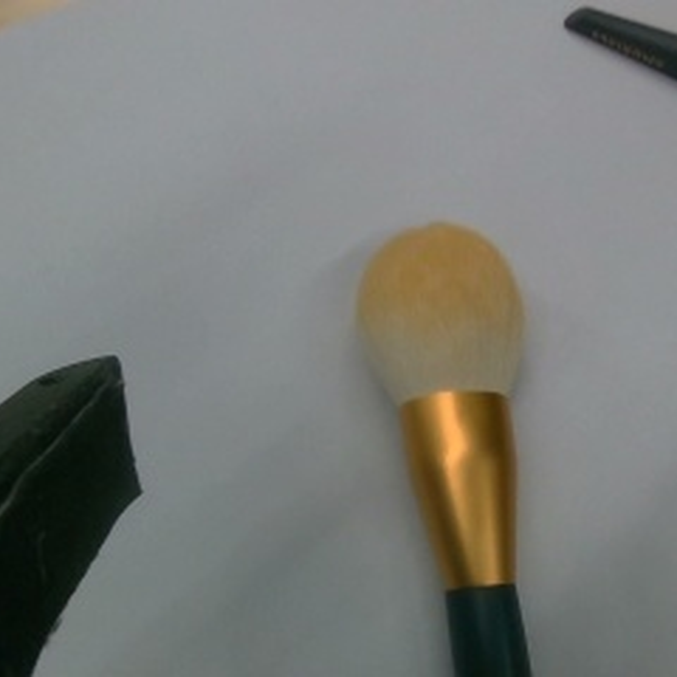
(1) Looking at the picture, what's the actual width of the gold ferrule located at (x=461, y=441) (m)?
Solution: 0.023 meters.
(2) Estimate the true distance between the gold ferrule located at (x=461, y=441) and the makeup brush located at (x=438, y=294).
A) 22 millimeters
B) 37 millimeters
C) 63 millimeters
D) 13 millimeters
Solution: B)
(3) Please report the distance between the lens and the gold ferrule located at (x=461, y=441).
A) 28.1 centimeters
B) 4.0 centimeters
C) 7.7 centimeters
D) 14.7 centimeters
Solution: D)
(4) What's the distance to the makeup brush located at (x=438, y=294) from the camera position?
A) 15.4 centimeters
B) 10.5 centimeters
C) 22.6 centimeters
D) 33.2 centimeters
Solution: A)
